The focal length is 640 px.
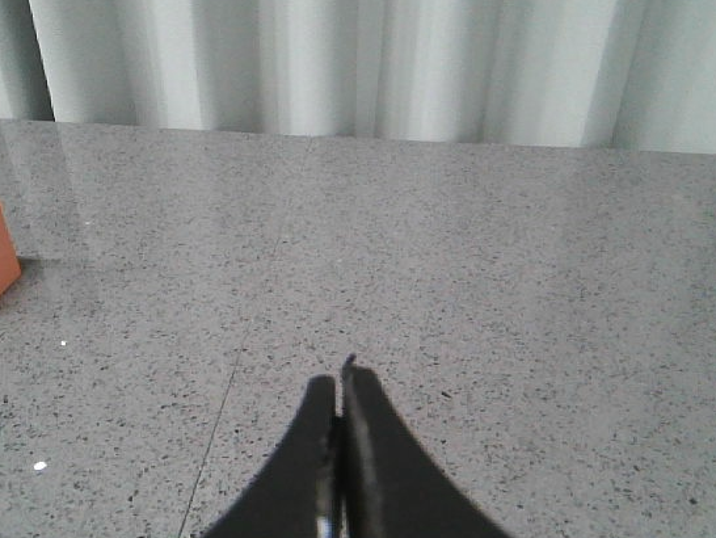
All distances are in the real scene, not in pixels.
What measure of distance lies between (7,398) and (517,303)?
1.037 feet

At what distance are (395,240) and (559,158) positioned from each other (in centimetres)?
23.3

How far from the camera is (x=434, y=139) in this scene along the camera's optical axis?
0.667m

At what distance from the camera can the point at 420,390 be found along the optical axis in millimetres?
372

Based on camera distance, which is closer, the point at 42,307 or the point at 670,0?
the point at 42,307

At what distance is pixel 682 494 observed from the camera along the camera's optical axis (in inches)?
12.74

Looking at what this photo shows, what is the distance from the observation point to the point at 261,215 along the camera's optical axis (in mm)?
526

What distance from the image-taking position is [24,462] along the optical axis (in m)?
0.320

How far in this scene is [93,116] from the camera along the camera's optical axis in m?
0.684

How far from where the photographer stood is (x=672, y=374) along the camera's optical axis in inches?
15.43

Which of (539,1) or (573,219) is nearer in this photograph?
(573,219)

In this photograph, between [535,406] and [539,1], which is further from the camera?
[539,1]

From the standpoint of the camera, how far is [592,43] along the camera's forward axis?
608 mm

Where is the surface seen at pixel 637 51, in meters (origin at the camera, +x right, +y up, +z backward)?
(0.273, 0.212, -0.640)

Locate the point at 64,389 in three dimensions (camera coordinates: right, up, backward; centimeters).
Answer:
(-16.4, -6.7, -36.1)

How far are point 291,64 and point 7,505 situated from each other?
1.551 ft

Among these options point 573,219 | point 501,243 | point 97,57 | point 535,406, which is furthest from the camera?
point 97,57

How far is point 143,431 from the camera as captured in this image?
0.339 meters

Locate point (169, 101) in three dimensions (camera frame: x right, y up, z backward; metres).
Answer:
(-0.197, 0.175, -0.666)

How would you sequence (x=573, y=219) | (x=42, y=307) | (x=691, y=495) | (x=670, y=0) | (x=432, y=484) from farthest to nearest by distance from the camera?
(x=670, y=0)
(x=573, y=219)
(x=42, y=307)
(x=691, y=495)
(x=432, y=484)

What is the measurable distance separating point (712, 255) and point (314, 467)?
502 mm

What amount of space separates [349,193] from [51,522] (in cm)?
35.0

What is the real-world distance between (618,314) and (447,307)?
111 millimetres
